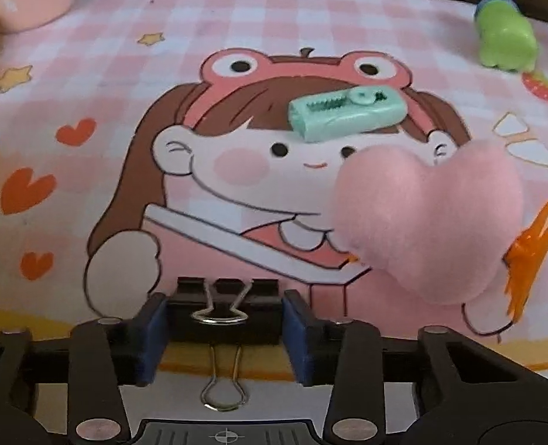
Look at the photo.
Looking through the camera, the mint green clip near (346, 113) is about 22 centimeters away.
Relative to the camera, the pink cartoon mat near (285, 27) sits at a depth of 31 centimeters.
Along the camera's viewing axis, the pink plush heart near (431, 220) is 15 centimeters out.
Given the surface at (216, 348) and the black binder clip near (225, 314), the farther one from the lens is the surface at (216, 348).
